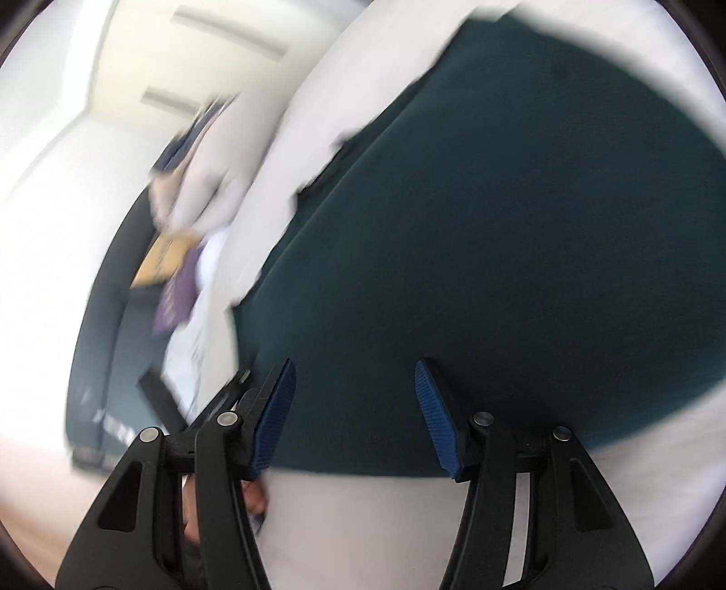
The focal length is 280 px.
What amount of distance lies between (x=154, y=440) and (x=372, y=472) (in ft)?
0.406

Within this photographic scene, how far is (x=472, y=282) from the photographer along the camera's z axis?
0.387 feet

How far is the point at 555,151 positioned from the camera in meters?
0.092

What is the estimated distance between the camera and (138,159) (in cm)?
174.1

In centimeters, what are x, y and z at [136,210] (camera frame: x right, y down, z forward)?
(-154.1, -59.3, 147.7)

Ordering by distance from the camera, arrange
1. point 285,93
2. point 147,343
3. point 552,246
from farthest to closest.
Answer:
point 285,93 → point 147,343 → point 552,246

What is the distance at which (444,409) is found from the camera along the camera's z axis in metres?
0.082

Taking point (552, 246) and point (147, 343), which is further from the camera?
point (147, 343)

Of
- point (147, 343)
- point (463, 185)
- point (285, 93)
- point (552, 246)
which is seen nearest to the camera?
point (552, 246)

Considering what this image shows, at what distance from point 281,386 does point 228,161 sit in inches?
43.00

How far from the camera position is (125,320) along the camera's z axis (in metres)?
1.199

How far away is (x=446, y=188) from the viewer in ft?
0.449

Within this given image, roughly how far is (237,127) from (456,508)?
1309mm

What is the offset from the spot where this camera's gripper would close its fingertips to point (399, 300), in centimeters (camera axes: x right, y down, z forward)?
(2.1, -3.4, 1.7)

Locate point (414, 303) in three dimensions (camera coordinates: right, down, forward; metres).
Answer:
(0.029, 0.004, 0.139)

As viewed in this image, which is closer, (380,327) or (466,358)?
(466,358)

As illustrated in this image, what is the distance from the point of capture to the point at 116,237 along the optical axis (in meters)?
1.341

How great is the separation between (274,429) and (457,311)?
89mm

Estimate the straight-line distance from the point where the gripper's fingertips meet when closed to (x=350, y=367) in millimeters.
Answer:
37

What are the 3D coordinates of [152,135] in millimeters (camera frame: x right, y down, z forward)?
(-1935, -1512, 1847)

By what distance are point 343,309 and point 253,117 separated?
1245 millimetres

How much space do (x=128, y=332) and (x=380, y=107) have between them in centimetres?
163.9

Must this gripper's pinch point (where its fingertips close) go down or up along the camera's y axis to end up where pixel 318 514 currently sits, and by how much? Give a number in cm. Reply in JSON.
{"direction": "down", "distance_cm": 13.2}

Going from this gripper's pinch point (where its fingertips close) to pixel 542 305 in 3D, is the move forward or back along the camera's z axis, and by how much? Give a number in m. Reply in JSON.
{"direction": "back", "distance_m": 0.037}

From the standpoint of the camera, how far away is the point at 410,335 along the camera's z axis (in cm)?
13.6

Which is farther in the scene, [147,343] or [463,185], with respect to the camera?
[147,343]

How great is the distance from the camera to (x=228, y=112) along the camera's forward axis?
98.4 cm
